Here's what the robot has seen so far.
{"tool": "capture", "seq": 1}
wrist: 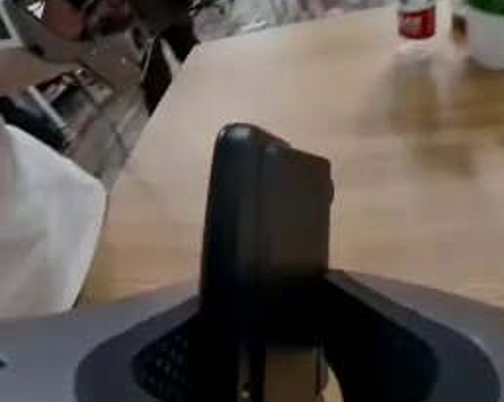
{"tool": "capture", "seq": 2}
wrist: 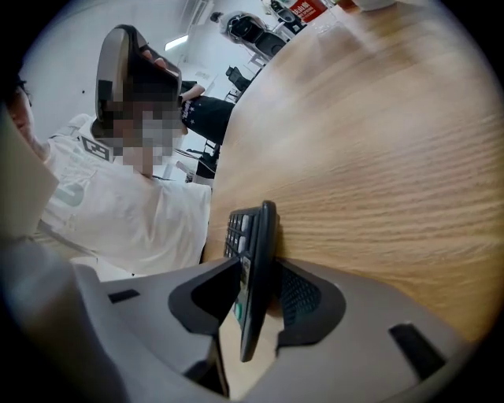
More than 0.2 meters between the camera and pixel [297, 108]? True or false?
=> False.
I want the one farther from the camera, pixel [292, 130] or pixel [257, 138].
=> Pixel [257, 138].
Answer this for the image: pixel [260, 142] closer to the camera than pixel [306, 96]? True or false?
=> False.
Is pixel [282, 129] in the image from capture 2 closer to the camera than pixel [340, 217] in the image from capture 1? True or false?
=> True.
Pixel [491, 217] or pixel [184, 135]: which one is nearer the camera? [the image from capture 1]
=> Pixel [491, 217].
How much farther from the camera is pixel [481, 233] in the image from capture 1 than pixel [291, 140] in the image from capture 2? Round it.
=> 0.11 meters.
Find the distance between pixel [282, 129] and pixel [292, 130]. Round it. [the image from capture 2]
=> Roughly 0.02 meters.
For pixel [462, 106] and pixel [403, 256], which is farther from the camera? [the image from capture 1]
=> Pixel [462, 106].
